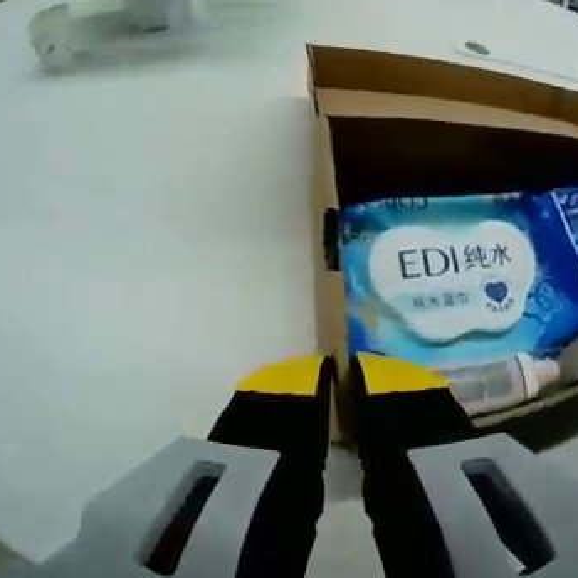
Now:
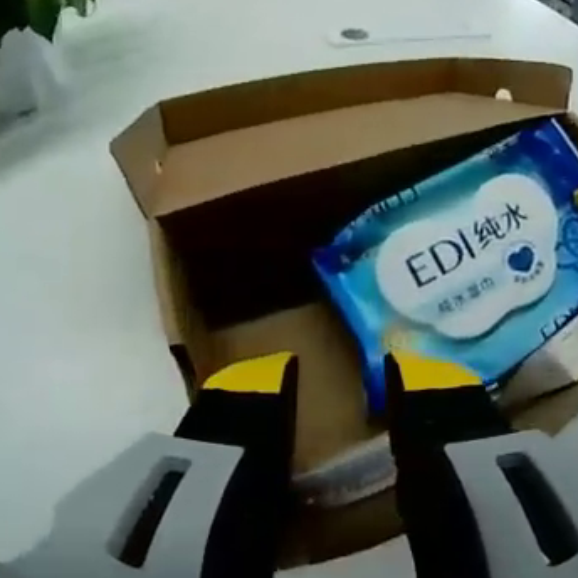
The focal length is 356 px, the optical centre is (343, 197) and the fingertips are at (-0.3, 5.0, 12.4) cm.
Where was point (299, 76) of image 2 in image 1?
[435, 63]
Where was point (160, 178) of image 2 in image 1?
[322, 95]
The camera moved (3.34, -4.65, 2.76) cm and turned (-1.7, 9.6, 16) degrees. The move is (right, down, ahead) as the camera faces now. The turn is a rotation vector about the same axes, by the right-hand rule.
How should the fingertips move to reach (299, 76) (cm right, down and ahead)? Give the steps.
In image 1: (435, 63)
Lens distortion: too large to triangulate
Depth by eye ~ 29.8 cm
Right of the camera ~ -3.9 cm
Down from the camera ~ -10.6 cm
From the fingertips = (right, down, depth) - fingertips = (-3.9, -10.6, 29.8) - (-0.3, 5.0, 12.4) = (-3.6, -15.6, 17.4) cm
Between the fingers? no
